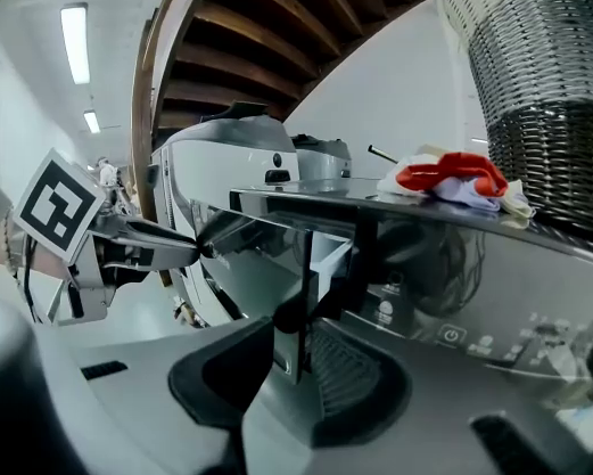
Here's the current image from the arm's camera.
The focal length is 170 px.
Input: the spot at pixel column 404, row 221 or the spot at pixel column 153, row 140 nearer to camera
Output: The spot at pixel column 404, row 221, I think.
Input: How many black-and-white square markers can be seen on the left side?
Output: One
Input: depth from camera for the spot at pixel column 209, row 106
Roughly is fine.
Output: Approximately 107 centimeters.
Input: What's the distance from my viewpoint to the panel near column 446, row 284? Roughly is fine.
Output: Somewhere near 9 centimeters.
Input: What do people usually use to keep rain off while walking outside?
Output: An umbrella
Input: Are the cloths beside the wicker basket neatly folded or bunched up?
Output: Bunched up
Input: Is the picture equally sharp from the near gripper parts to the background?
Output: No, the gripper parts closest to the camera look soft and blurry.
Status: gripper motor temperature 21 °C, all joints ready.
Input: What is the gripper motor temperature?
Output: 21 °C
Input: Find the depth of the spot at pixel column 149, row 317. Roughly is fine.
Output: I'd say 96 centimeters.
